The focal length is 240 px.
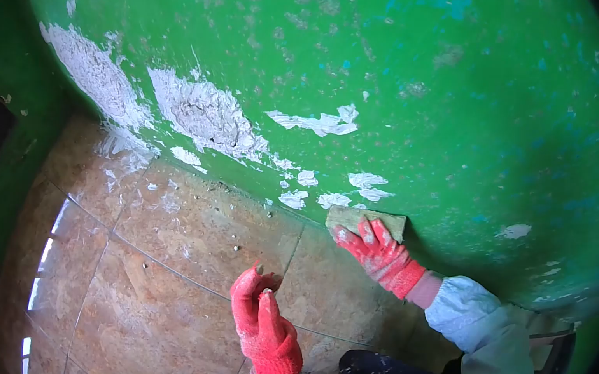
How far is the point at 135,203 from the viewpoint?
1.497ft

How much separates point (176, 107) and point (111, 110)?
0.844 feet

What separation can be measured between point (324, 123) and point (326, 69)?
0.232 feet

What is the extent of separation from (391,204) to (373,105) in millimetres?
199

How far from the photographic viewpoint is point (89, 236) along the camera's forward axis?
1.293ft

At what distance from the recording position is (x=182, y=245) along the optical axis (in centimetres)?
45.8

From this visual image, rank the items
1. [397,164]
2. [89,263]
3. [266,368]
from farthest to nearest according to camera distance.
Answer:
[89,263] > [397,164] > [266,368]

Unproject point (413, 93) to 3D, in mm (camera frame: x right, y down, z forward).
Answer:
(101, -80, 181)

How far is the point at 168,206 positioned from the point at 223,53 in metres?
0.391

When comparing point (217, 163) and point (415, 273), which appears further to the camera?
point (217, 163)

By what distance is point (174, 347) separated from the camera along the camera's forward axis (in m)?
0.374

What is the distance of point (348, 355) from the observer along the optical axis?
1.083 ft

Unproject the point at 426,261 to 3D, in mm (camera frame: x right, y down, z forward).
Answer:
(340, 195, 548)

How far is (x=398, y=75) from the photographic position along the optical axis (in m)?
0.173

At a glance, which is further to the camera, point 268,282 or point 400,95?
point 268,282

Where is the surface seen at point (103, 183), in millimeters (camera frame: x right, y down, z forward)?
(-481, -7, 445)

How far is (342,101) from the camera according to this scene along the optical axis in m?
0.223

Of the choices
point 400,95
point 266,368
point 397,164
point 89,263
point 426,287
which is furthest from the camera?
point 89,263

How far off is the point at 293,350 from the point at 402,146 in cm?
25.1

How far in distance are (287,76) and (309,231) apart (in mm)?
387

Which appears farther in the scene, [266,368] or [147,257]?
[147,257]

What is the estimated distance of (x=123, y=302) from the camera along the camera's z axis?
372 millimetres

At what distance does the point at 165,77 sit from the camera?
26.4 centimetres
